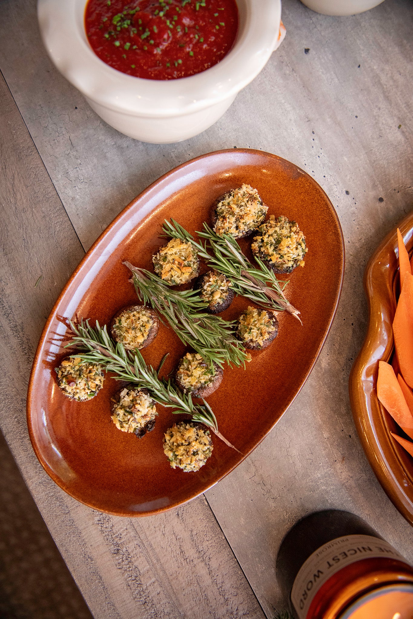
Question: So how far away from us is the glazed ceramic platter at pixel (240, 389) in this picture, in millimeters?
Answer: The glazed ceramic platter at pixel (240, 389) sits about 375 mm away.

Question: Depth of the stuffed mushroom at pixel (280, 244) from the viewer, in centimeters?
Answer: 35 cm or so.

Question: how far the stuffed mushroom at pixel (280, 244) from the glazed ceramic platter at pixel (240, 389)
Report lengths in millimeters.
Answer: Looks like 124 mm.

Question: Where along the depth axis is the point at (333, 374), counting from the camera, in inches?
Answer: I'd say 16 in.

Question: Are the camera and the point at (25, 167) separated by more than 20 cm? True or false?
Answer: true

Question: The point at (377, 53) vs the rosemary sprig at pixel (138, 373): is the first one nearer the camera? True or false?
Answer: false

